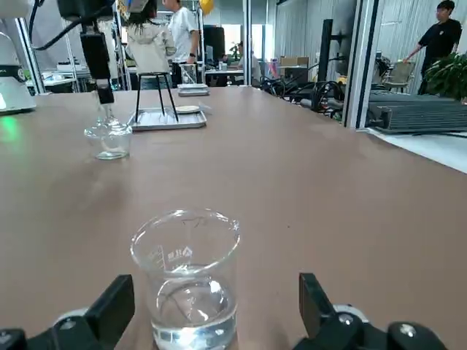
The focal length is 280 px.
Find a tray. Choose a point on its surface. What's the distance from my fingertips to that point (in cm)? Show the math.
Where the fingertips would meet: pixel (219, 275), depth ~ 15.6 cm
Tray: pixel (159, 122), depth ~ 74.1 cm
Forward = object depth - fingertip depth = 74.1 - 15.6 = 58.5 cm
Right of the fingertips ~ -18.8 cm
Down from the fingertips ~ -19.7 cm
Distance = sqrt(forward**2 + right**2 + down**2) = sqrt(58.5**2 + (-18.8)**2 + (-19.7)**2) = 64.5 cm
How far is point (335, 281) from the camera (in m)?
0.219
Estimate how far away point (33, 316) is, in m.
0.190
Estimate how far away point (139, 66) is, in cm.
66.7
